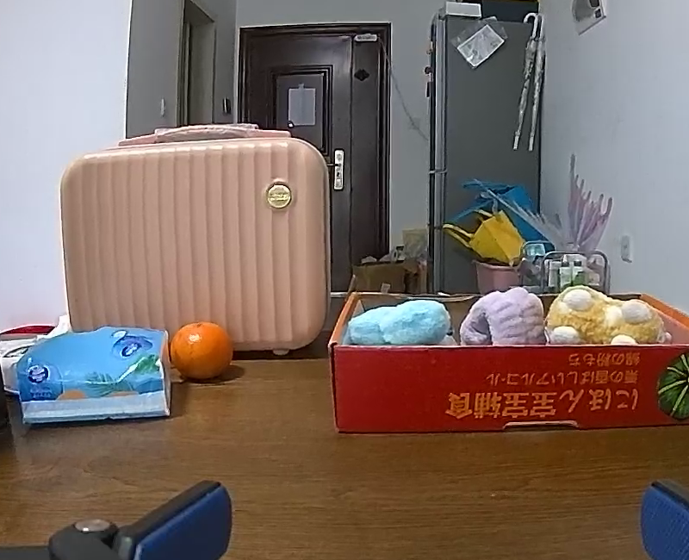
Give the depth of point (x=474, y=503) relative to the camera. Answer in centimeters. about 37.6 cm
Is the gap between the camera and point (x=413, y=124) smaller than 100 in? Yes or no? no
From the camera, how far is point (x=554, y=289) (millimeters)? about 2170 mm
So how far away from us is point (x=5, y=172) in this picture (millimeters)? about 2835 mm
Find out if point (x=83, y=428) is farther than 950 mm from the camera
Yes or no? no
